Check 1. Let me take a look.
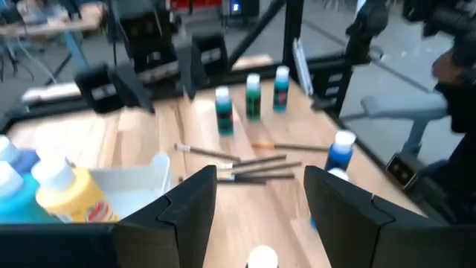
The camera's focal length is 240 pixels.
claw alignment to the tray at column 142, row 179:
169mm left, 142mm down
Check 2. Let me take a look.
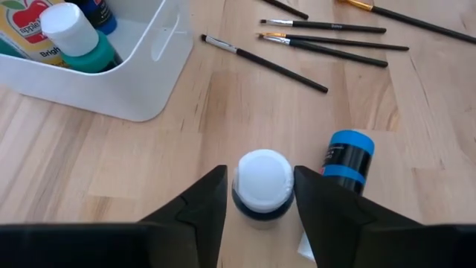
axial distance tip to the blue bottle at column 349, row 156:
64mm
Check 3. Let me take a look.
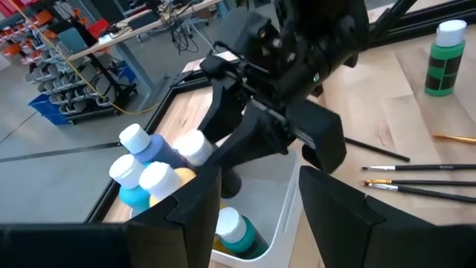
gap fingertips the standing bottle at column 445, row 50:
345mm
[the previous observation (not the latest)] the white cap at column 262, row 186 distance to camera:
101mm
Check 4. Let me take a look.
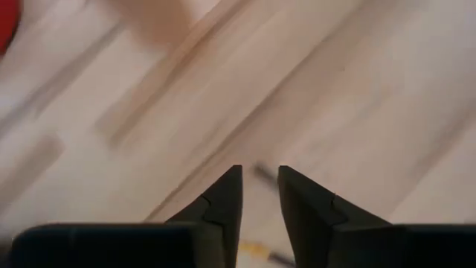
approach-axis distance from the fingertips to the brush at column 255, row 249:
54mm
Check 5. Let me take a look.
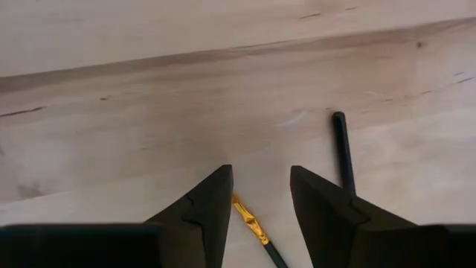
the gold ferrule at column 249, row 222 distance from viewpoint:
113mm
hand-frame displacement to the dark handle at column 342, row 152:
39mm right, 9mm up, 9mm forward
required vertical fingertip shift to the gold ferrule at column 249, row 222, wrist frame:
21mm down
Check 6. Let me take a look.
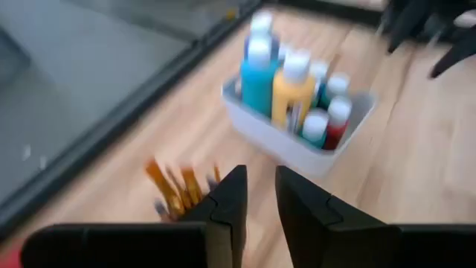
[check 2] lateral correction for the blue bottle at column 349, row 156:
70mm right
